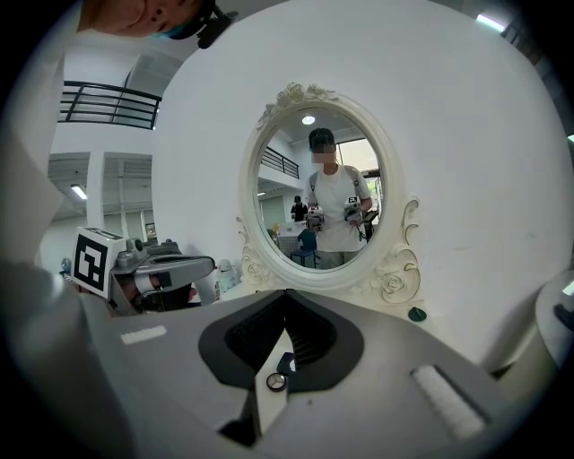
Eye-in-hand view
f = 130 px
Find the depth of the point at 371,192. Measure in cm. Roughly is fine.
34 centimetres
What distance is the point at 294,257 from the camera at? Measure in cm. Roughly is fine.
50 centimetres
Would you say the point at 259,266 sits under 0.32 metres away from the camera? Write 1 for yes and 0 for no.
0
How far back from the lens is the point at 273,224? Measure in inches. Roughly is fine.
21 inches
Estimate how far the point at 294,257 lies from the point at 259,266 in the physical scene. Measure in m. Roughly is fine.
0.15 metres
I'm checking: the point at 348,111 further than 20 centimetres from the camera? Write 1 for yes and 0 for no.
1
